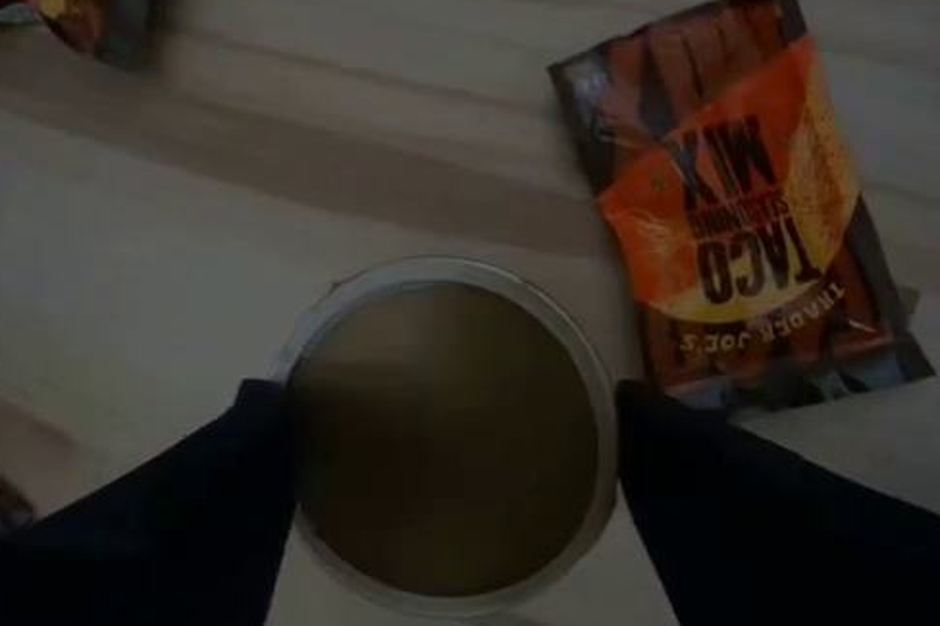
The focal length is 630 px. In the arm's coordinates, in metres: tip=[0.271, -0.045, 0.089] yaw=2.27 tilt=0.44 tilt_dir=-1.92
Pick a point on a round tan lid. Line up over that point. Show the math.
Round tan lid: pixel (449, 424)
Spot straight below the gripper: (467, 402)
Gap right in the picture ≈ -0.001 m
Gap up in the picture ≈ -0.001 m
Picture right, in the arm's axes = (cos(yaw), sin(yaw)) = (cos(2.27), sin(2.27)) = (-0.644, 0.765)
Picture up, in the arm's axes = (-sin(yaw), cos(yaw)) = (-0.765, -0.644)
Move = gap right × picture right + gap up × picture up = -0.001 × (-0.644, 0.765) + (-0.001) × (-0.765, -0.644) = (0.001, 0.000) m
Target = tip + move = (0.271, -0.045) + (0.001, 0.000) = (0.272, -0.045) m
Distance to move = √(0.001² + 0.000²) = 0.001 m
Lined up already (within 0.02 m)? 0.001 < 0.02, so yes
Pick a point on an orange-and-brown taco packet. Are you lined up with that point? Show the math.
Orange-and-brown taco packet: pixel (742, 214)
Spot straight below the gripper: (467, 402)
Gap right in the picture ≈ 0.069 m
Gap up in the picture ≈ 0.044 m
Picture right, in the arm's axes = (cos(yaw), sin(yaw)) = (cos(2.27), sin(2.27)) = (-0.644, 0.765)
Picture up, in the arm's axes = (-sin(yaw), cos(yaw)) = (-0.765, -0.644)
Move = gap right × picture right + gap up × picture up = 0.069 × (-0.644, 0.765) + 0.044 × (-0.765, -0.644) = (-0.078, 0.024) m
Target = tip + move = (0.271, -0.045) + (-0.078, 0.024) = (0.193, -0.021) m
Distance to move = √((-0.078)² + 0.024²) = 0.082 m
Lined up (within 0.02 m)? 0.082 ≥ 0.02, so no
